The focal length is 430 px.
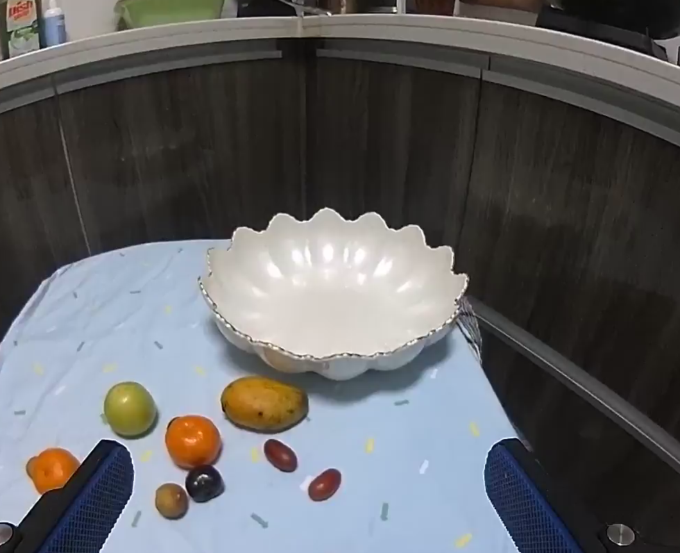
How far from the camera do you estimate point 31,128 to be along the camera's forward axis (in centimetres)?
48.6

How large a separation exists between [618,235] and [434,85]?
31.0cm

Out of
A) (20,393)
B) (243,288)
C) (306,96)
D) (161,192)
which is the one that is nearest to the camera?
(20,393)

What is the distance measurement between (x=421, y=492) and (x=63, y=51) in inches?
27.02

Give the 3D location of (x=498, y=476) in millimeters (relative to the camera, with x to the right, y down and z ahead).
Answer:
(39, 47, 91)

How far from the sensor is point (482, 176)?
21.07 inches

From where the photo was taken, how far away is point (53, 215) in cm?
56.7

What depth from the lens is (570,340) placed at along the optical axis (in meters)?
0.496

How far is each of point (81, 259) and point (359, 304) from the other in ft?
1.564

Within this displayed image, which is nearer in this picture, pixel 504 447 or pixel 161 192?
pixel 504 447

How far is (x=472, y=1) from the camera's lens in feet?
3.072

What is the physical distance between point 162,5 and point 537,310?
3.093ft

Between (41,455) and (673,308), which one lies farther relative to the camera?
(673,308)

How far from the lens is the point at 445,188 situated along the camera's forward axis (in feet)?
1.943

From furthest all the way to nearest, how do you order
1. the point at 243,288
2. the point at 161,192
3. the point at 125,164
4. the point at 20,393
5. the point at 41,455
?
the point at 161,192 → the point at 125,164 → the point at 243,288 → the point at 20,393 → the point at 41,455

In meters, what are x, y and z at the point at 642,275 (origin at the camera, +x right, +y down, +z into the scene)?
(0.337, -0.010, 0.389)

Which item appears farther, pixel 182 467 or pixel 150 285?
pixel 150 285

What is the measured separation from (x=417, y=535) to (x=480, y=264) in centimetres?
40.3

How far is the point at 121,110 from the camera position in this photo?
0.571 metres

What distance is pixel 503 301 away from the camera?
57.0 centimetres

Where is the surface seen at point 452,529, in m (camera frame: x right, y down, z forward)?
(0.088, 0.185, 0.271)

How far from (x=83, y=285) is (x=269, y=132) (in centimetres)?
43.6

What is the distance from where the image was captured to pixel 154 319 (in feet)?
1.551
